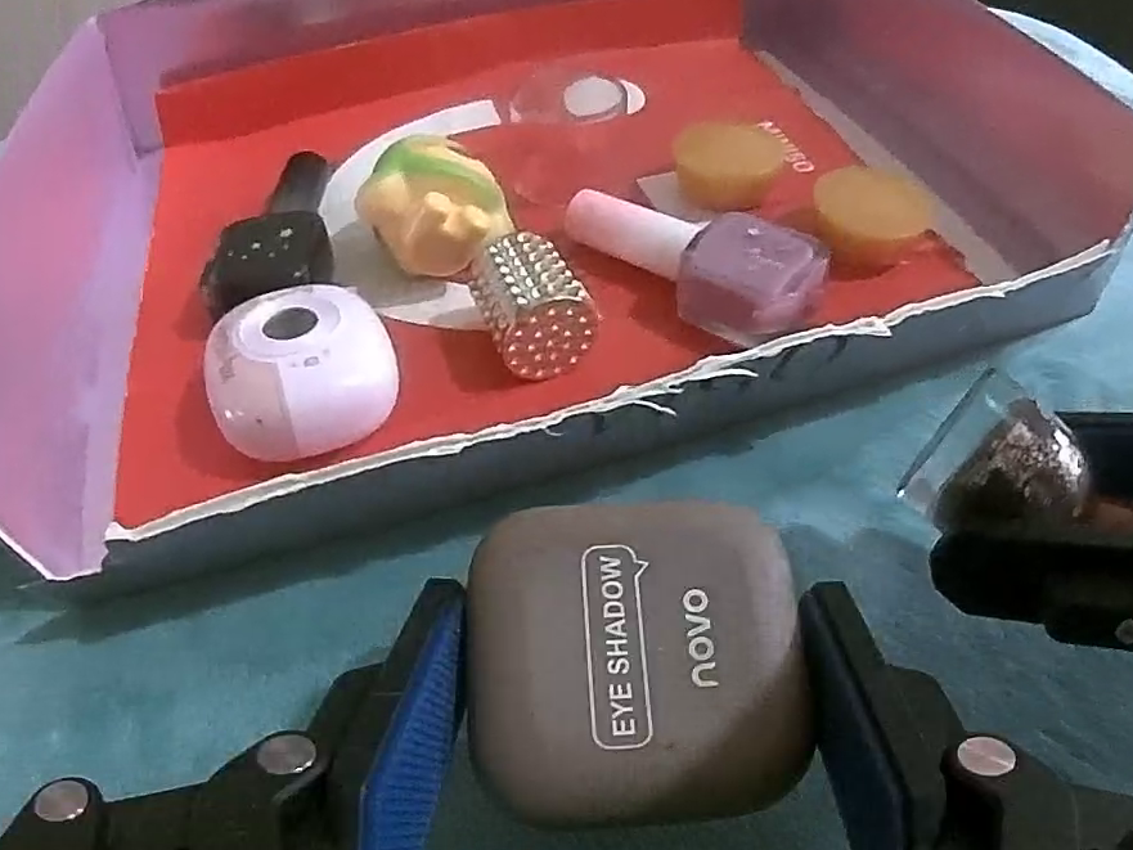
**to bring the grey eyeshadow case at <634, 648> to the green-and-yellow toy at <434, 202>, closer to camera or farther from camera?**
farther

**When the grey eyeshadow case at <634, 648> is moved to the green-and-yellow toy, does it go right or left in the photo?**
left

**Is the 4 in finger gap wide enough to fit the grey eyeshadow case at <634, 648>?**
yes

